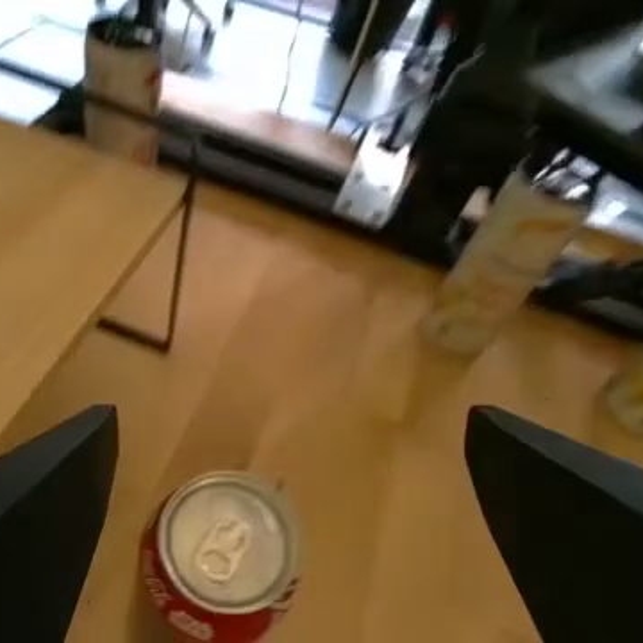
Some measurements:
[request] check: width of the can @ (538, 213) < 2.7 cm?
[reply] no
